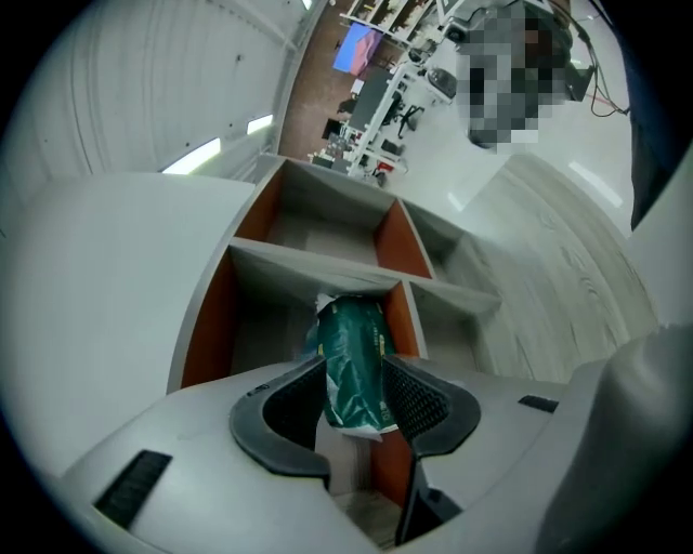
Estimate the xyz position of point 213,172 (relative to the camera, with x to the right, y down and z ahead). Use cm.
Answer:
(-224.4, -174.3, 196.2)

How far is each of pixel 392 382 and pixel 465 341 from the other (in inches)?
16.99

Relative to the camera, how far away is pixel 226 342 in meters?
0.169

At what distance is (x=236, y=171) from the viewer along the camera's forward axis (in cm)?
259.3

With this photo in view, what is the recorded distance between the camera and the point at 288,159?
27.8cm

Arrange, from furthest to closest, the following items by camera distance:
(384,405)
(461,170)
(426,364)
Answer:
1. (461,170)
2. (384,405)
3. (426,364)

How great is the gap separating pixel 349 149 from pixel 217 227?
7.849 ft

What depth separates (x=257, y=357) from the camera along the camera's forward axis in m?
0.195

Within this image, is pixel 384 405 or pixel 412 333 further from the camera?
pixel 412 333

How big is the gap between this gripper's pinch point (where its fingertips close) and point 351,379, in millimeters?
40

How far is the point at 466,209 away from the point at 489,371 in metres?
0.495

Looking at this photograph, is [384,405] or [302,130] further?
[302,130]

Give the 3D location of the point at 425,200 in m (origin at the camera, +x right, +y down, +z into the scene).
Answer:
(0.867, -0.875, 1.662)

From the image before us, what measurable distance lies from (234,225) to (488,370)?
0.578 metres

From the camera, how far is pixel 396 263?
326mm

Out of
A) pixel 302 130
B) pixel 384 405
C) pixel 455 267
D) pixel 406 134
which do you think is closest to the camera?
pixel 384 405

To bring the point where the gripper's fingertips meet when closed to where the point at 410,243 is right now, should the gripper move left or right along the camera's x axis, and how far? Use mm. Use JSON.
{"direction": "right", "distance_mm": 109}

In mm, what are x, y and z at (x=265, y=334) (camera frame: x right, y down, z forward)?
(-122, 85, 216)

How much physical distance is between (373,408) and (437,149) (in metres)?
2.396

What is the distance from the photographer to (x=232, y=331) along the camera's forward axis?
186 mm

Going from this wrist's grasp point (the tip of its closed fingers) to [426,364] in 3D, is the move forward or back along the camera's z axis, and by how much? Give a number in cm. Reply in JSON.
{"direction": "back", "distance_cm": 3.8}

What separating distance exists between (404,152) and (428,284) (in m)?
2.963

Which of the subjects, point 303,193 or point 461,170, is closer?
point 303,193

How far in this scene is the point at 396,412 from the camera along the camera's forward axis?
74 mm

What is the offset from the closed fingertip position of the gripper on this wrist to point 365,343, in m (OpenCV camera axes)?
(0.009, 0.014, 0.048)

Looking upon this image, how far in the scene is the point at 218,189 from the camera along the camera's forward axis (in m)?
0.324

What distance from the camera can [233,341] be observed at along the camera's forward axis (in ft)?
0.627
